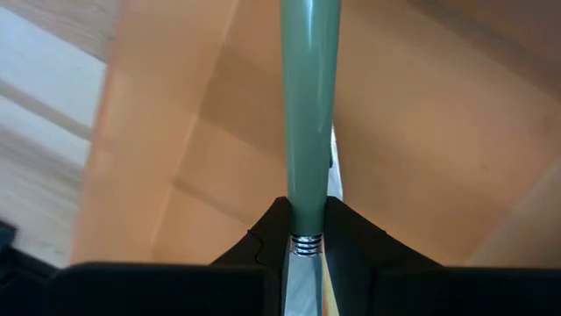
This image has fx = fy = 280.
Would the orange tray @ column 174, row 132 have to move left to line up with the gripper? Reply YES or NO.
NO
From the orange tray @ column 174, row 132, in which camera directions and by how much does the green-handled utensil @ column 309, row 105 lie? Left/right, up/down, forward/back please.
2.5 inches right; 0.0 inches up; 2.6 inches back
For the orange tray @ column 174, row 132 to end up at the ribbed metal collar @ column 304, row 247, does it shift right or left?
Right
Which way, up or down in the image, would the ribbed metal collar @ column 304, row 247 have to slide to end up at the green-handled utensil @ column 309, row 105?
Up
For the orange tray @ column 174, row 132 to reach the ribbed metal collar @ column 304, row 247, which depth direction relative to the camera is needed: farther or closer?
Closer
